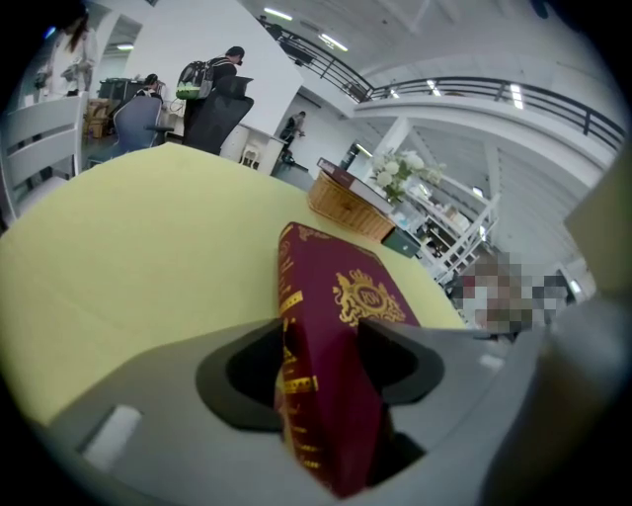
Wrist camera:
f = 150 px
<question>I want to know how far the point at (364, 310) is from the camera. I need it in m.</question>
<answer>0.13 m.</answer>
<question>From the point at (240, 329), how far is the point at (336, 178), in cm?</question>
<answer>36 cm.</answer>
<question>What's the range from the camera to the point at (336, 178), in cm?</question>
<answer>34 cm.</answer>
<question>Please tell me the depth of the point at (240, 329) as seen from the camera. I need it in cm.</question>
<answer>7 cm.</answer>
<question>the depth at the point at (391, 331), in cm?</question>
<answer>6 cm.</answer>
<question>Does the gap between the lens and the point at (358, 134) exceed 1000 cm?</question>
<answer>No.</answer>
